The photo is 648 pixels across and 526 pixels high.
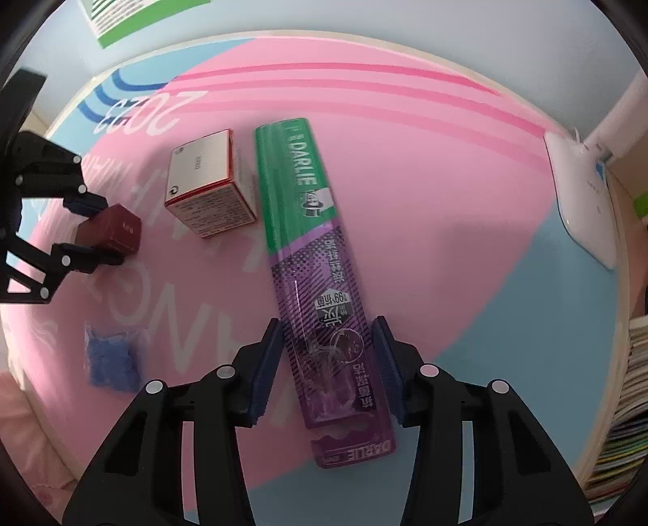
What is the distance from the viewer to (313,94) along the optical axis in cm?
17.9

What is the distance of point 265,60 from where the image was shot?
20.6 centimetres

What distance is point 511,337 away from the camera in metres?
0.118

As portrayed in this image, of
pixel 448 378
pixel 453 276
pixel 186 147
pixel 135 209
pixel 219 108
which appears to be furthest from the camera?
pixel 219 108

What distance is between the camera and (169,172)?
0.344 feet

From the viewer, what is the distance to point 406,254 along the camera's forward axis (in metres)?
0.136

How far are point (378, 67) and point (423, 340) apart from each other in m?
0.255

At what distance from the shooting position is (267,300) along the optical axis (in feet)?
0.427

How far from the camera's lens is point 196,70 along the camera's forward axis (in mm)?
214

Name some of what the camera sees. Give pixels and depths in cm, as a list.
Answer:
- toothpaste box (308, 251): 13.3 cm

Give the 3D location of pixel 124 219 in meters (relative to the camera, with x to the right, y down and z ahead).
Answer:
(-0.142, -0.031, 0.129)

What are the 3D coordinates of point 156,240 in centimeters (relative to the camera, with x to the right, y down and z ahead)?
(-11.9, -1.6, 14.3)

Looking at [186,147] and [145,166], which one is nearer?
[186,147]

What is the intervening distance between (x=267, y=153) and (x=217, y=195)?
65 mm

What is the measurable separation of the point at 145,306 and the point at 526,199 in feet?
0.953

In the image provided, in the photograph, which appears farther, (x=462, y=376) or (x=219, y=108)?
(x=219, y=108)

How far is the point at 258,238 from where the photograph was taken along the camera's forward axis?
141 mm

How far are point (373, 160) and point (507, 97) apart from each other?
0.231 meters
